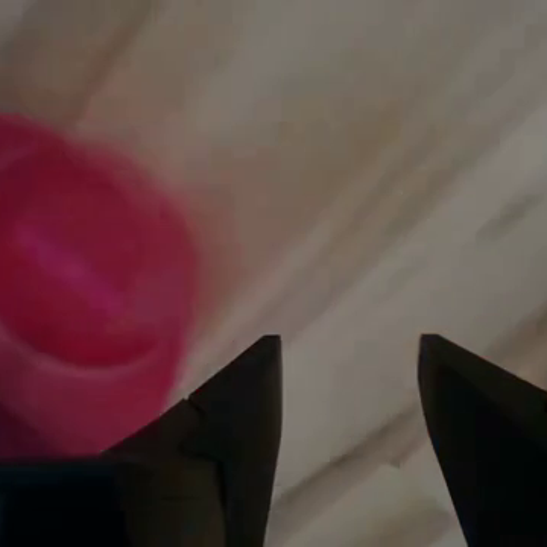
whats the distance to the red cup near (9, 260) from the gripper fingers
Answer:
About 0.147 meters
